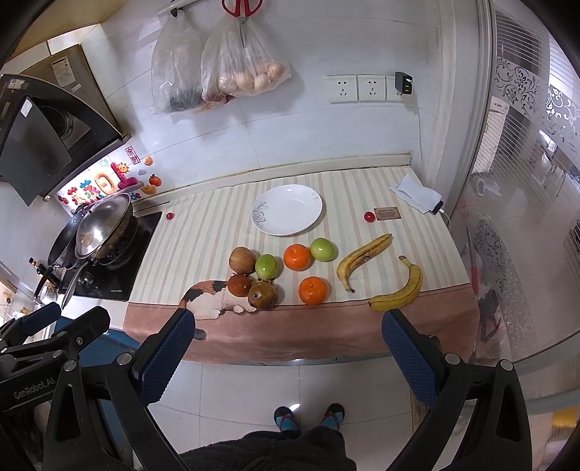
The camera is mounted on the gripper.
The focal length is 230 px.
**Question:** How far does the green apple at pixel <266, 266> sit from the white plate at pixel <288, 209>?
**Answer:** 23 cm

**Question:** How far does point <193, 92> sit from point <390, 270>?
**Answer:** 67 cm

**Question:** How far does point <464, 219> sit from point <128, 331>?
**Answer:** 116 cm

**Question:** How far does point <236, 211> sit from point <400, 252>?
**Answer:** 52 cm

**Question:** Can you tell how far the green apple at pixel <266, 266> is from the camera?
**Answer:** 52 cm

**Question:** Check whether the distance from the camera to the white plate at pixel <288, 209> exceeds 30 cm. (Y/N)
**Answer:** Y

**Question:** Distance of point <128, 331> from the lens?
**Answer:** 51 cm

**Question:** distance camera point <400, 252>
**Answer:** 52 cm

